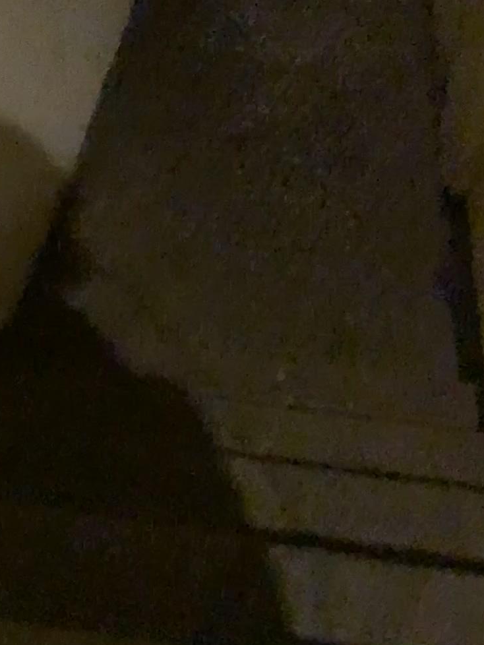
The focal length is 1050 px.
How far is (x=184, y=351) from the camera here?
2899 millimetres

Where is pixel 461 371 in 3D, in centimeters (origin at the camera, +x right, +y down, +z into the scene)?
(61, 14, 300)

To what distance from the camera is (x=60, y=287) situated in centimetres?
316

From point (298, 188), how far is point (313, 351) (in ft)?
2.97

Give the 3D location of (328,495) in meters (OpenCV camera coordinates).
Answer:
(0.17, 0.34, 2.07)

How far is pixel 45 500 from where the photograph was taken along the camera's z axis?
1.94 meters

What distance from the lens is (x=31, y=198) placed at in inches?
127

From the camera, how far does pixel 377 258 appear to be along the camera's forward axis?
3421 mm

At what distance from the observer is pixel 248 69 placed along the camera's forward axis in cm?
439

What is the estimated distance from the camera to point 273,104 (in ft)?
13.7

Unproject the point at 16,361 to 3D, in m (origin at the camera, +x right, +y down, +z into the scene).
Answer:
(-0.57, 0.10, 2.64)

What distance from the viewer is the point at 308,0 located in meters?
4.98

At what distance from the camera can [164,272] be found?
3277mm
